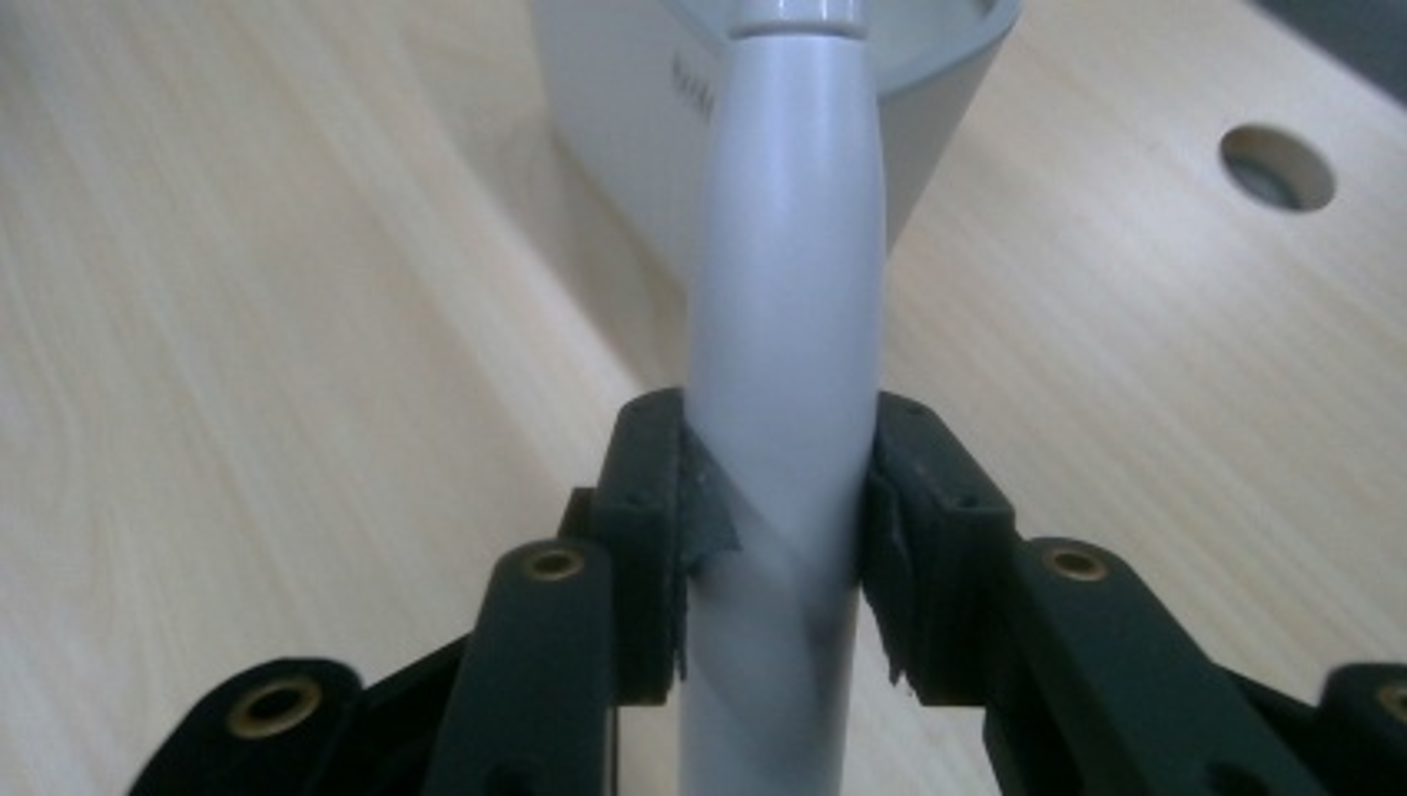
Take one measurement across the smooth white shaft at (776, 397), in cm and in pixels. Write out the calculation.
Actual span: about 2.3 cm
Edge pixels: (685, 392), (874, 404)
Span in pixels = sqrt((874 - 685)^2 + (404 - 392)^2) = 189 px
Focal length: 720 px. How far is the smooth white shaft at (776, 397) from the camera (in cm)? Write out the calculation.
Distance = focal length * actual span / span in pixels = 720 * 2.3 / 189 = 8.8 cm
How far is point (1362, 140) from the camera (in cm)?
31.4
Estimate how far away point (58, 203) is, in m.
0.251
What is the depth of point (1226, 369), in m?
0.262
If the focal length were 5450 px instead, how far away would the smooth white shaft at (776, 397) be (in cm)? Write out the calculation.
Distance = focal length * actual span / span in pixels = 5450 * 2.3 / 189 = 66.3 cm
